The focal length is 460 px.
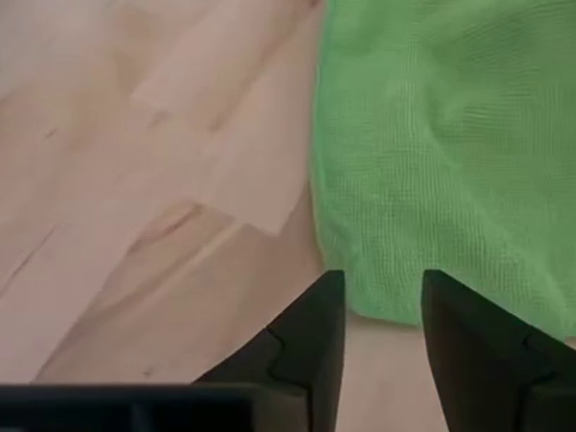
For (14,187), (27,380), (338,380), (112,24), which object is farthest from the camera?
(112,24)

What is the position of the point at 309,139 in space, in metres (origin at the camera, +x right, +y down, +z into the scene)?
(0.010, -0.034, 0.202)

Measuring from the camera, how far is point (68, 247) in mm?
178

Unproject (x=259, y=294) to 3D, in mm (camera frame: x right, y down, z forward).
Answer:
(-10, 28, 167)

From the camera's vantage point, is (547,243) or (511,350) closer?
(511,350)

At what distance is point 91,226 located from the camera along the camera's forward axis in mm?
182

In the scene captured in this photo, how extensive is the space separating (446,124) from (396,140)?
0.025 m

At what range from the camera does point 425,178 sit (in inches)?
6.88

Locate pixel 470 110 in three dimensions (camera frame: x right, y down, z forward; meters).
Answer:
(0.079, -0.046, 0.189)

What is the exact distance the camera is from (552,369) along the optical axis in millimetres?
58

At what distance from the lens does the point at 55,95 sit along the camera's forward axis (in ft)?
0.709

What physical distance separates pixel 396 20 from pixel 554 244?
5.12 inches

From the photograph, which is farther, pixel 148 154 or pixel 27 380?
pixel 148 154

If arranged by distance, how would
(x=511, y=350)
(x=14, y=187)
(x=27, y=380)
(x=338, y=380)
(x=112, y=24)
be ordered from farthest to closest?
(x=112, y=24) > (x=14, y=187) > (x=27, y=380) > (x=338, y=380) > (x=511, y=350)

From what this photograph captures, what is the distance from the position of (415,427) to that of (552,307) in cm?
6.4

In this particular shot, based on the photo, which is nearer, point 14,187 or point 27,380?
point 27,380

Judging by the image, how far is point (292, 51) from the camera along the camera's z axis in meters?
0.230

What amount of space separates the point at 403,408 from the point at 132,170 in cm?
13.7

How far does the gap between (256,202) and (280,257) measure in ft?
0.085

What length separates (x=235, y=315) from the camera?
16.3 centimetres

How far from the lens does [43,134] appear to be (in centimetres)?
20.4

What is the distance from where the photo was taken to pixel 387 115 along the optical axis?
0.192 m

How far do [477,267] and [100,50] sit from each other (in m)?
0.198
